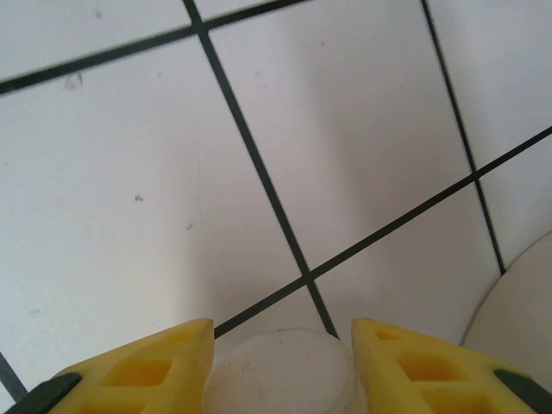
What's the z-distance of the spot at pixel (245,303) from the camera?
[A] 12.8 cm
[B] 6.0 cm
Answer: [A]
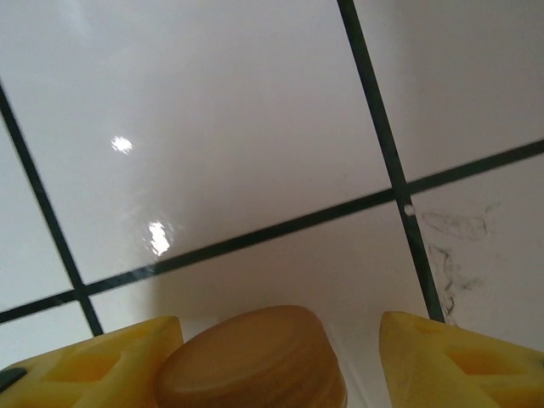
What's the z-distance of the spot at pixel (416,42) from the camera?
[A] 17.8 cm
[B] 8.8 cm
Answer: [B]
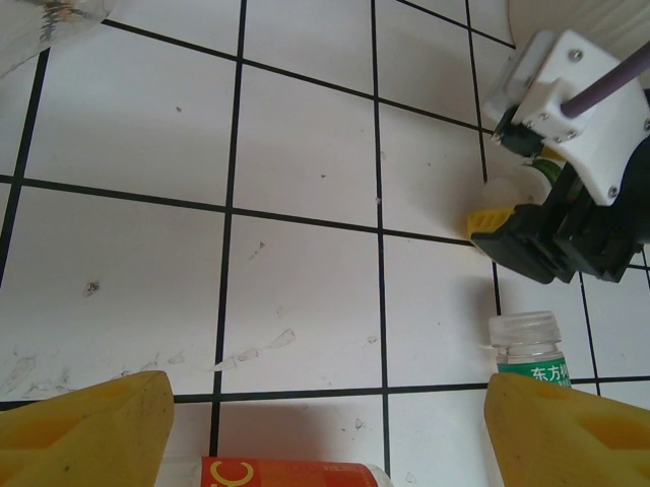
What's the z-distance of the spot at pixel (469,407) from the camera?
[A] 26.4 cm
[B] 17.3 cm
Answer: [A]
